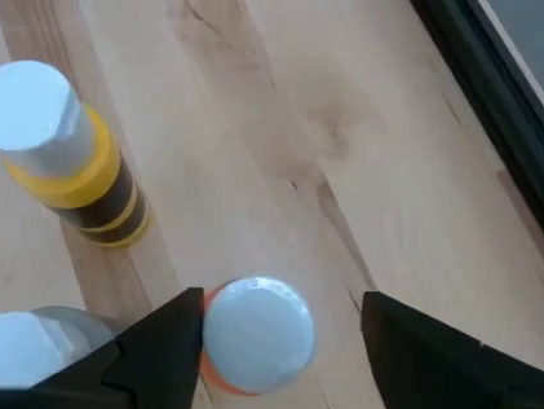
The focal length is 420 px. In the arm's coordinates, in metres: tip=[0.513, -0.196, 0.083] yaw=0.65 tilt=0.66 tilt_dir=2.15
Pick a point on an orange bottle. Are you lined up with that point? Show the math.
Orange bottle: at (255, 335)
Where the gripper would land if it went straight down: (286, 307)
Gap right in the image ≈ -0.010 m
Gap up in the image ≈ -0.008 m
Image right, in the arm's axes = (cos(yaw), sin(yaw)) = (cos(0.65), sin(0.65)) = (0.796, 0.605)
Image up, in the arm's axes = (-sin(yaw), cos(yaw)) = (-0.605, 0.796)
Move = gap right * image right + gap up * image up = -0.010 * (0.796, 0.605) + (-0.008) * (-0.605, 0.796) = (-0.003, -0.012) m
New position = tip + move = (0.513, -0.196) + (-0.003, -0.012) = (0.510, -0.208) m
Distance to move = sqrt((-0.003)^2 + (-0.012)^2) = 0.012 m
Lined up (within 0.02 m)? 0.012 < 0.02, so yes
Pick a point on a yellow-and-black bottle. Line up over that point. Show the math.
Yellow-and-black bottle: at (63, 153)
Where the gripper would land if it went straight down: (286, 307)
Gap right in the image ≈ -0.062 m
Gap up in the image ≈ 0.041 m
Image right, in the arm's axes = (cos(yaw), sin(yaw)) = (cos(0.65), sin(0.65)) = (0.796, 0.605)
Image up, in the arm's axes = (-sin(yaw), cos(yaw)) = (-0.605, 0.796)
Move = gap right * image right + gap up * image up = -0.062 * (0.796, 0.605) + 0.041 * (-0.605, 0.796) = (-0.074, -0.005) m
New position = tip + move = (0.513, -0.196) + (-0.074, -0.005) = (0.439, -0.201) m
Distance to move = sqrt((-0.074)^2 + (-0.005)^2) = 0.074 m
Lined up before moving (within 0.02 m)? 0.074 >= 0.02, so no
